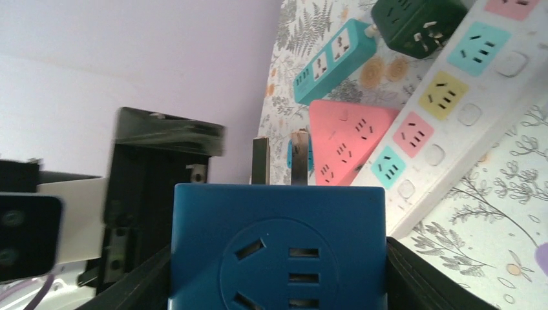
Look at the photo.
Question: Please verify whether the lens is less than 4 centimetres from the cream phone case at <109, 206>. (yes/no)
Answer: no cream phone case visible

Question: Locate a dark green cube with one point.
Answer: <417, 22>

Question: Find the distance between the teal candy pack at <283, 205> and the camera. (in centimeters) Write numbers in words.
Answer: not found

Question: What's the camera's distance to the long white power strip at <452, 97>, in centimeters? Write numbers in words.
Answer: twenty-three centimetres

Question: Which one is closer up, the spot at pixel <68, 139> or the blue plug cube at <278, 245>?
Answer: the blue plug cube at <278, 245>

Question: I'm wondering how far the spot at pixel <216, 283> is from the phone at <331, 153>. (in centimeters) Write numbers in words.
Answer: phone not found

